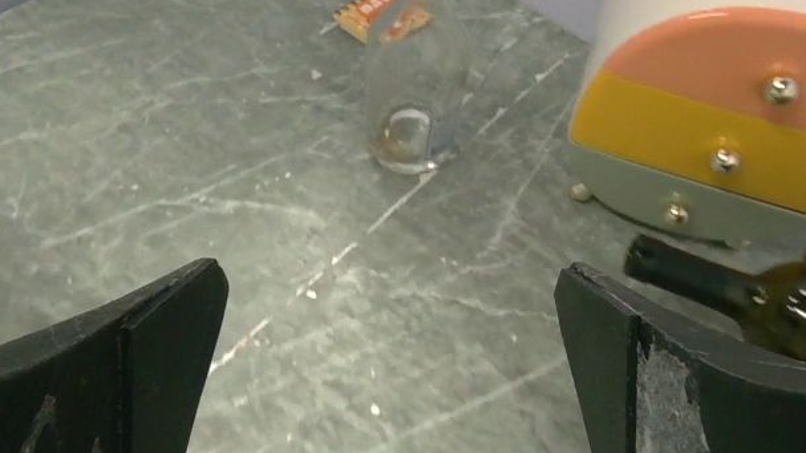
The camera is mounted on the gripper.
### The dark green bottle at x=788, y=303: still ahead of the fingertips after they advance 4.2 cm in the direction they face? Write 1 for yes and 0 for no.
1

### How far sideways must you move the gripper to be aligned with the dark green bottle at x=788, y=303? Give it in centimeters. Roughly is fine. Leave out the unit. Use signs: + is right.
+23

